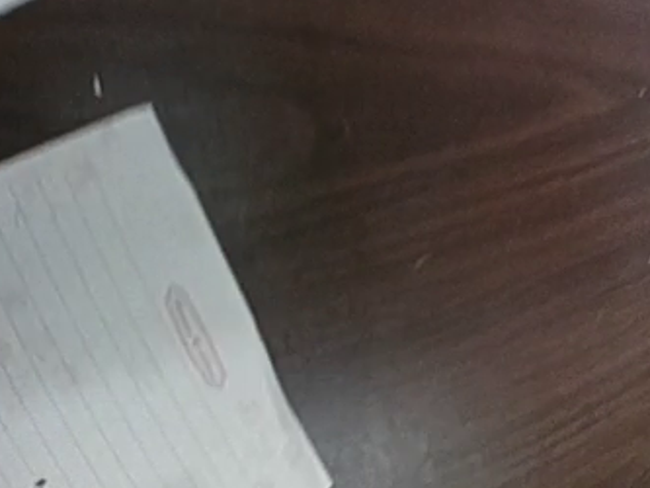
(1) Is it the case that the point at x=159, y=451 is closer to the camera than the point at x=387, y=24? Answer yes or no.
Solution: yes
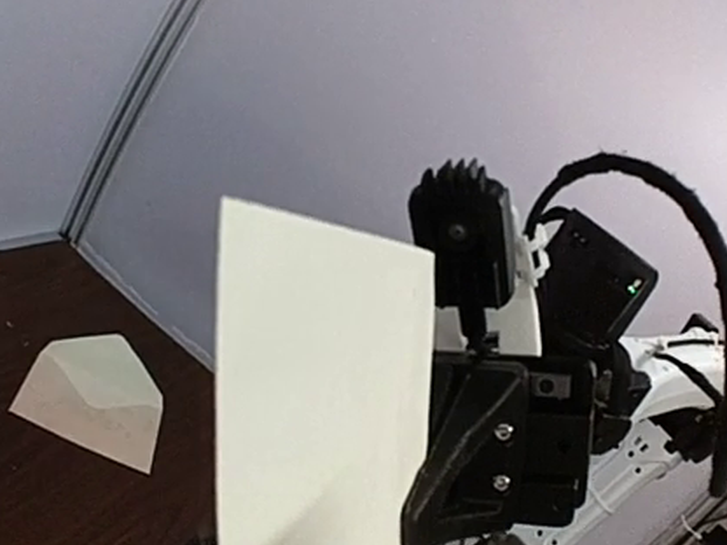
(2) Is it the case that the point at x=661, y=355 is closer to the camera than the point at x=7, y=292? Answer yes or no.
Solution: yes
